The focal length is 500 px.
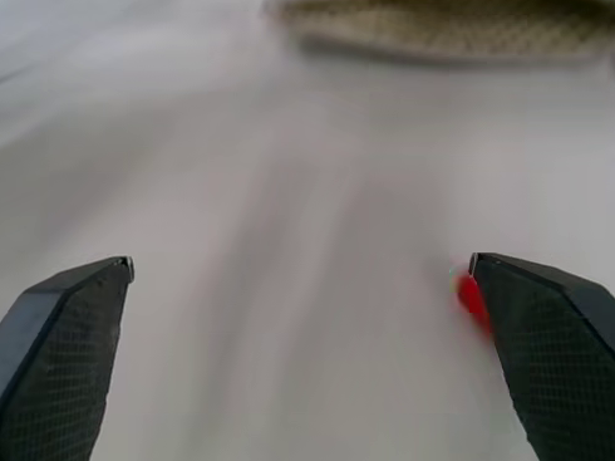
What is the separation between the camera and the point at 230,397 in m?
0.157

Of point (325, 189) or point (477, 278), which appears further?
point (325, 189)

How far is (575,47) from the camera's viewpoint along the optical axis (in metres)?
0.258

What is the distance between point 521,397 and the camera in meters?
0.085

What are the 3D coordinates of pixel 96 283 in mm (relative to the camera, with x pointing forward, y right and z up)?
(82, -36, -9)

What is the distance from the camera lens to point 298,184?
0.225 m

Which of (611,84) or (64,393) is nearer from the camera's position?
(64,393)

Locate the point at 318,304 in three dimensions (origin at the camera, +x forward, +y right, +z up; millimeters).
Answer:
(179, 4, -27)

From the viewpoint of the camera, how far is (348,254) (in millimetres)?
193

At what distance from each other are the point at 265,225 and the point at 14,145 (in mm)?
183

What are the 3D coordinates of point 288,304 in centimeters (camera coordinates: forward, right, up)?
(18.1, -0.7, -2.7)

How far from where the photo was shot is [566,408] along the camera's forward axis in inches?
2.86

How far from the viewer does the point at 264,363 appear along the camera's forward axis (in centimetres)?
16.5

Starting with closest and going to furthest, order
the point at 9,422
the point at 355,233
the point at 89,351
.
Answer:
the point at 9,422 → the point at 89,351 → the point at 355,233

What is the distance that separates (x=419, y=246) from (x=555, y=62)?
0.147 meters

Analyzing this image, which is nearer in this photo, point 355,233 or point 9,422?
point 9,422

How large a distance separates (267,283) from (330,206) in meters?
0.046

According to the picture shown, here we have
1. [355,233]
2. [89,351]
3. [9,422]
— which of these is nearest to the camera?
[9,422]

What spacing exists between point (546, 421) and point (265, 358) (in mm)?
104

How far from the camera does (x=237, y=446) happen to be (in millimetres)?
145

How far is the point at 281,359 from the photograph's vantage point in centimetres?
16.5
